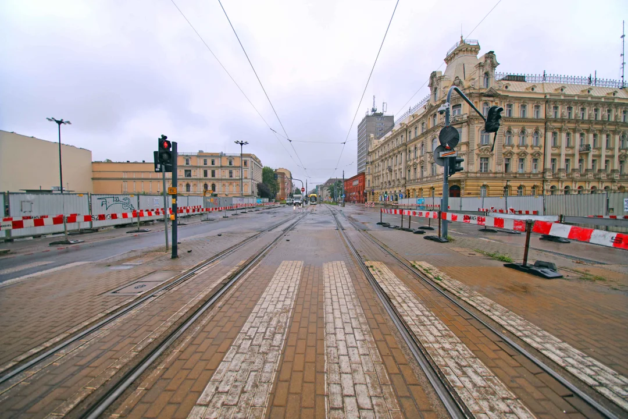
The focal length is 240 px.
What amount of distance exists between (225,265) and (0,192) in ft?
40.1

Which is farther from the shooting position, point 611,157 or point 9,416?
point 611,157

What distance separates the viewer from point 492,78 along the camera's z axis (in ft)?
109

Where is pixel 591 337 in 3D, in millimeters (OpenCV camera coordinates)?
(3414, 1572, 2928)

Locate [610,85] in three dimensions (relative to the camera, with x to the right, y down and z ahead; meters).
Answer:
(50.12, -20.86, 40.12)

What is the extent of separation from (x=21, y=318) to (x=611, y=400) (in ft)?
22.3

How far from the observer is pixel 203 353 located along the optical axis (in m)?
2.63

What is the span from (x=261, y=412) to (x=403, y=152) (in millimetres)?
53734

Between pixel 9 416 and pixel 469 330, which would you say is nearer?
pixel 9 416

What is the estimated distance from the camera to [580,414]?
184 cm

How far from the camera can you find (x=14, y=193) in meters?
10.7

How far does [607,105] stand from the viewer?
37.5 metres

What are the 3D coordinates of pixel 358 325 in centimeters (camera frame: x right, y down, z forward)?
(60, 156, 322)

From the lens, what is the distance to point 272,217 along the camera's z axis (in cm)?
2339

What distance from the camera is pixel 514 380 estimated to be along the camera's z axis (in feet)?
7.28

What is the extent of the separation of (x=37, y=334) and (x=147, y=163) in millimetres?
85212

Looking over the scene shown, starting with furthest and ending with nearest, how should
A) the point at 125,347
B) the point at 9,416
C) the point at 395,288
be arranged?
the point at 395,288, the point at 125,347, the point at 9,416

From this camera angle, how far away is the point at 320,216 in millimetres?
24016

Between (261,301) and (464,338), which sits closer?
(464,338)

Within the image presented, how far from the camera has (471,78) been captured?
1321 inches

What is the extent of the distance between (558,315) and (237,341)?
14.8 ft

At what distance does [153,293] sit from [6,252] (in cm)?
788

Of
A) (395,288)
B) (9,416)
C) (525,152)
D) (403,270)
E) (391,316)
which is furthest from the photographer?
(525,152)
